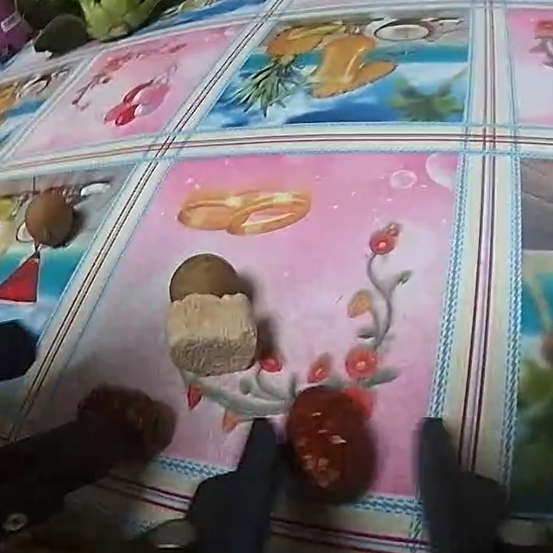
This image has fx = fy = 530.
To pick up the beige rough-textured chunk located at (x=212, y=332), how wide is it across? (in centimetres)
Just about 2.5 cm.
